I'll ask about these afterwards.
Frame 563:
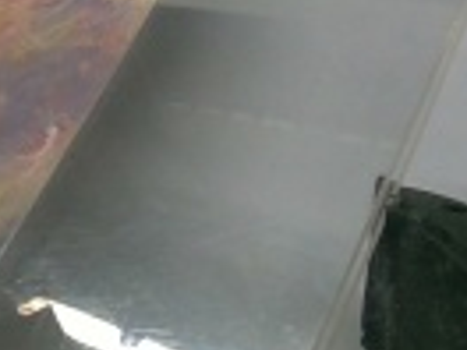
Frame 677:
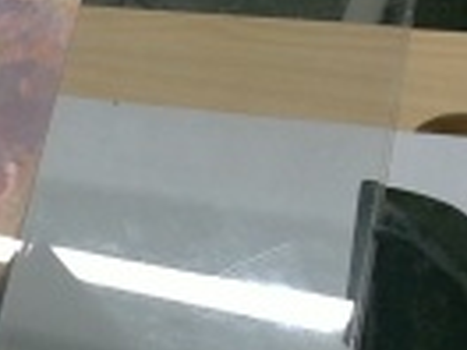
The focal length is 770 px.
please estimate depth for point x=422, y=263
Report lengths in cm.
9.1
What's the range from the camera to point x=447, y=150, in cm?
30.4
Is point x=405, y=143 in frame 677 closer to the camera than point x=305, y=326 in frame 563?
no
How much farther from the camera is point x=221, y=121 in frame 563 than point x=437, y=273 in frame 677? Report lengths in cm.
6.2
